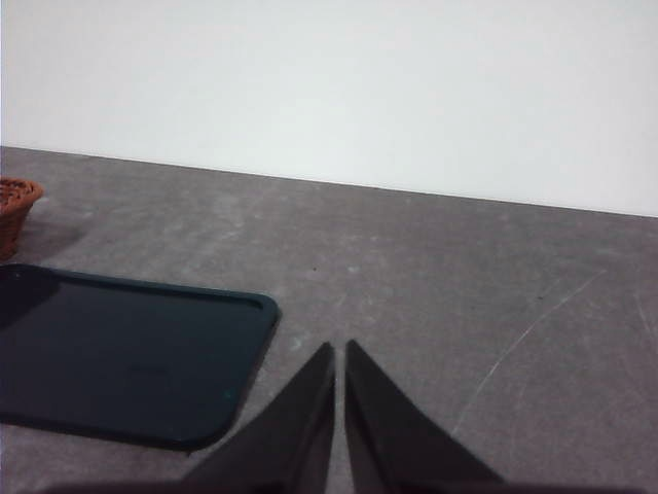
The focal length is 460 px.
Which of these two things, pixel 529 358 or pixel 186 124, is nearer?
pixel 529 358

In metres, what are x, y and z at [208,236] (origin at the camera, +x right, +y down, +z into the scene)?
(-0.147, -0.011, 0.527)

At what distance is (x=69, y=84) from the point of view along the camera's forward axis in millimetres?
722

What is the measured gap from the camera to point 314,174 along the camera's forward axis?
0.729m

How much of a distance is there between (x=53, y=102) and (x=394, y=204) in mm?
560

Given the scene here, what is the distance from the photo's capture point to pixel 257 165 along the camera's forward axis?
73.5cm

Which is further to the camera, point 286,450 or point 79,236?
point 79,236

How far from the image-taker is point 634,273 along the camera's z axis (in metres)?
0.525

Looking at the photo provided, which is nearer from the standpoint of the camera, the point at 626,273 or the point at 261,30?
the point at 626,273

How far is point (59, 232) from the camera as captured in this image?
51.3cm

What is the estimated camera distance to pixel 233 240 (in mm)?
524

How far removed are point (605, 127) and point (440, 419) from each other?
0.537 metres

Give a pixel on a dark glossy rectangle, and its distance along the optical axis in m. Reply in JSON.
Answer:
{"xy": [124, 351], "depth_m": 0.340}

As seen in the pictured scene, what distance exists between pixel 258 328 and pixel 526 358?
21.5 cm

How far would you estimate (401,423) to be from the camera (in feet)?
0.265

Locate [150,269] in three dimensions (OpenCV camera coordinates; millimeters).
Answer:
(-182, 23, 453)

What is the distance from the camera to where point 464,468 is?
0.068 meters

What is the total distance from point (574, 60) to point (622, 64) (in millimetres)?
63
